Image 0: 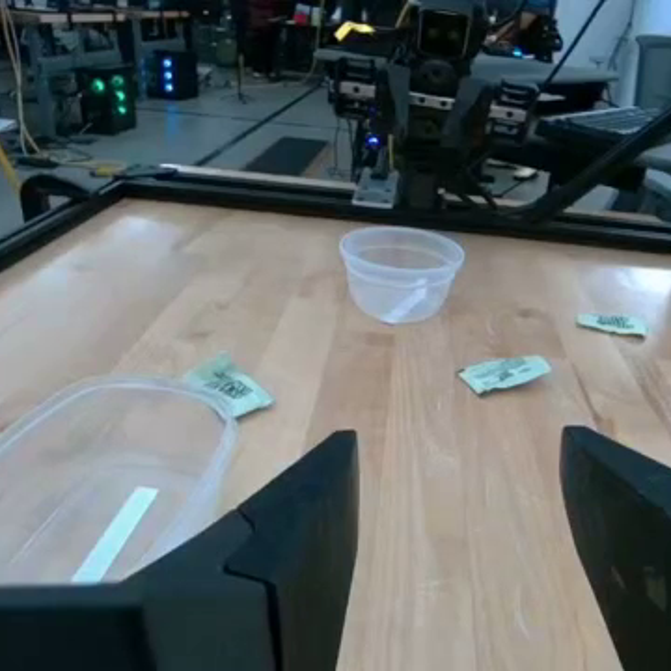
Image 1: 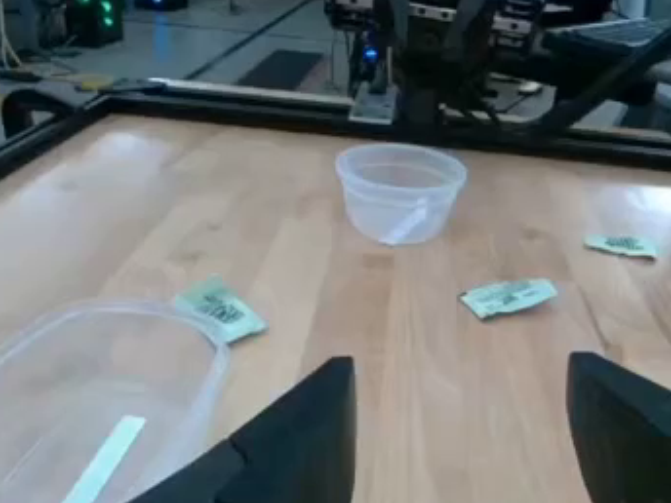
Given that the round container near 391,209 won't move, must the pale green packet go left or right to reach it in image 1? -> right
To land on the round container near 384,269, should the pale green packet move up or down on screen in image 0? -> up
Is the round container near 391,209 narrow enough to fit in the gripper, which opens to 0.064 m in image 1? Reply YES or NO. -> NO.
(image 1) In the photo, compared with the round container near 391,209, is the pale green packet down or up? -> down
